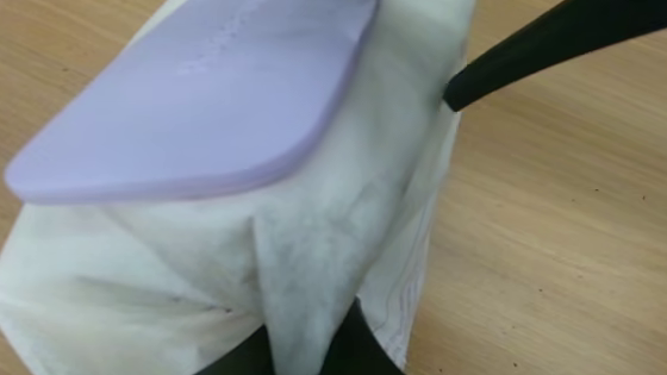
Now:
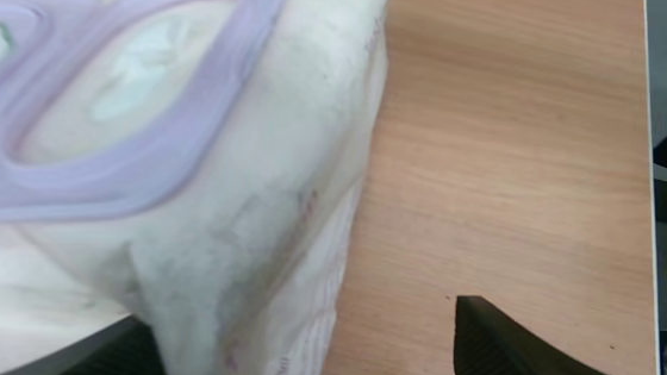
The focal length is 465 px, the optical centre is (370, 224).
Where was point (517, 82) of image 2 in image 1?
[603, 155]
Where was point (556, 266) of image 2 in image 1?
[629, 351]
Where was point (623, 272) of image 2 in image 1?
out of view
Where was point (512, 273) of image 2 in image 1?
[583, 350]
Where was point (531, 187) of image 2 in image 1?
[609, 264]
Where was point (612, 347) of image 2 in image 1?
out of view
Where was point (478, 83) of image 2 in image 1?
[564, 150]
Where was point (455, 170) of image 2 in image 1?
[534, 234]
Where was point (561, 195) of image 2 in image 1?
[639, 278]
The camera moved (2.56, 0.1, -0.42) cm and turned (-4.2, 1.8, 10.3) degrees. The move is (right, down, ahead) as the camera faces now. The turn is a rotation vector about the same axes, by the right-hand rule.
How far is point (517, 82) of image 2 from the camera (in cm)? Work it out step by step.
In image 1: (603, 155)
Lens distortion: small
With the camera's turn undone = (603, 155) rotated by (4.2, -1.8, -10.3) degrees = (570, 82)
Disparity in x = 570 - 517 = 53 px
Pixels from centre = 570 - 370 = 200 px
Depth = (focal length × move right - pixels from centre × move ahead) / disparity = (465 × 2.56 - 200 × (-0.42)) / 53 = (1190.4 - (-84)) / 53 = 1274.4 / 53 = 24.0 cm
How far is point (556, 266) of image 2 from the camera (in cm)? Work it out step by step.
In image 1: (629, 351)
Lens distortion: small
With the camera's turn undone = (629, 351) rotated by (4.2, -1.8, -10.3) degrees = (622, 268)
Disparity in x = 622 - 556 = 66 px
Pixels from centre = 622 - 370 = 252 px
Depth = (focal length × move right - pixels from centre × move ahead) / disparity = (465 × 2.56 - 252 × (-0.42)) / 66 = (1190.4 - (-105.84)) / 66 = 1296.24 / 66 = 19.6 cm
